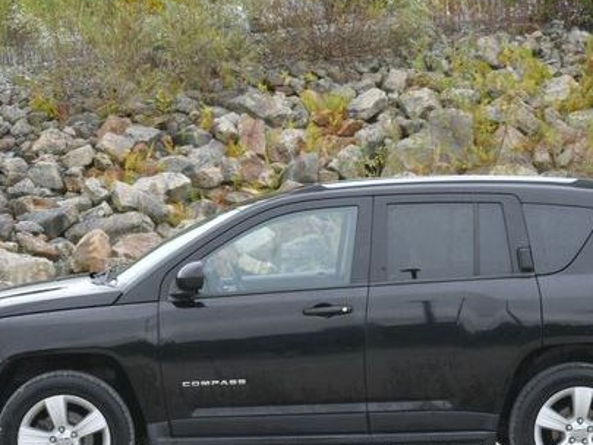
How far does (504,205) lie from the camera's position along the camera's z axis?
9007mm

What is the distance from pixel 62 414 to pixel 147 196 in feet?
27.1

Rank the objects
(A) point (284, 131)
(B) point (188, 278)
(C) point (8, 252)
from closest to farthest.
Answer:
(B) point (188, 278) < (C) point (8, 252) < (A) point (284, 131)

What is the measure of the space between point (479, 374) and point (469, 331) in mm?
230

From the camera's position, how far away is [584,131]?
59.5ft

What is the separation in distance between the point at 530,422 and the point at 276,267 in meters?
1.57

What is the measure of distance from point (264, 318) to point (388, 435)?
898 mm

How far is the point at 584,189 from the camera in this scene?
9082 mm

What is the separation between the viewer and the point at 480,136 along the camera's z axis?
18035mm

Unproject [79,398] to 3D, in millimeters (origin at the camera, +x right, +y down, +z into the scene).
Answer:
(-1123, 915, 8644)

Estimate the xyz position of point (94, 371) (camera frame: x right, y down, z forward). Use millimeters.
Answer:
(-1069, 786, 8826)

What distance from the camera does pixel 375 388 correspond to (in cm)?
871

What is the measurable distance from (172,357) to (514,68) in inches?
484

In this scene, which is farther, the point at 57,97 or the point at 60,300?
the point at 57,97

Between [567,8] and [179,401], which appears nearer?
[179,401]

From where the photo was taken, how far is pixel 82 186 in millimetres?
17384

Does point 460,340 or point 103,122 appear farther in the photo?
point 103,122

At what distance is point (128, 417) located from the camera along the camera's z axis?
8.64 m

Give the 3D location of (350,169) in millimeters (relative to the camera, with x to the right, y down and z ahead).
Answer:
(573, -565, 17653)

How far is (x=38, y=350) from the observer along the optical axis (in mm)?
8699

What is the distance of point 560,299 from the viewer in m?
8.75

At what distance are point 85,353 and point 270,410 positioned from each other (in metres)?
1.01

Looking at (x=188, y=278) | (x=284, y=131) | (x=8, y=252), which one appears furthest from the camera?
(x=284, y=131)
